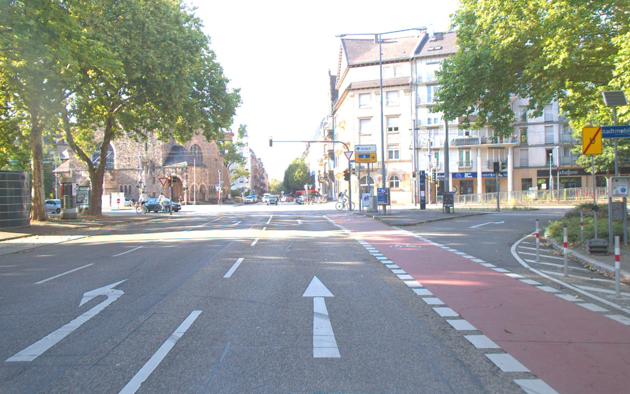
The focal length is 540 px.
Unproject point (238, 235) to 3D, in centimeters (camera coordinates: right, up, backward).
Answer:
(-273, -132, -1928)

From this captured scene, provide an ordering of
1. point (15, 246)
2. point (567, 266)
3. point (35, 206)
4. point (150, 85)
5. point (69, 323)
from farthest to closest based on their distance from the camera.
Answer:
point (35, 206)
point (150, 85)
point (15, 246)
point (567, 266)
point (69, 323)

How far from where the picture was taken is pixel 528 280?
9.31 metres

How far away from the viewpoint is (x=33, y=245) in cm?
1990

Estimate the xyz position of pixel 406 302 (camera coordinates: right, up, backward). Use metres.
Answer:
(1.31, -1.43, -7.68)

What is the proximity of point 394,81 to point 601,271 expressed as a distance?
64961 mm

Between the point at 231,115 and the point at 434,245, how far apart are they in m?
31.5

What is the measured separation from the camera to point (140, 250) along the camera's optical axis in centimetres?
1522

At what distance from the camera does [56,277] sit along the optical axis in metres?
10.2

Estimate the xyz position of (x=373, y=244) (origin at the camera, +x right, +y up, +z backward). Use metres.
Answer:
(1.68, -1.30, -15.51)

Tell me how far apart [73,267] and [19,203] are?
18278 mm

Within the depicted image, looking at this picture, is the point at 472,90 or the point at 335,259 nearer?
the point at 335,259

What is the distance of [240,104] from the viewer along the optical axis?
144ft

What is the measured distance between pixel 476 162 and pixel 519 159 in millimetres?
6447

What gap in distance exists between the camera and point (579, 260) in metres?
12.0

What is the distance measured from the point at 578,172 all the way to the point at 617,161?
4.57 meters

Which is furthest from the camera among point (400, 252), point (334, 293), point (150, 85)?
point (150, 85)

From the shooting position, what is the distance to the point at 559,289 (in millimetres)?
8450

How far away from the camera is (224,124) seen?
4480 centimetres

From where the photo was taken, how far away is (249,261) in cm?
1190

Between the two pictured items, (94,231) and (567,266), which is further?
(94,231)

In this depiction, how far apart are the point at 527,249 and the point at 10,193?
2426 cm
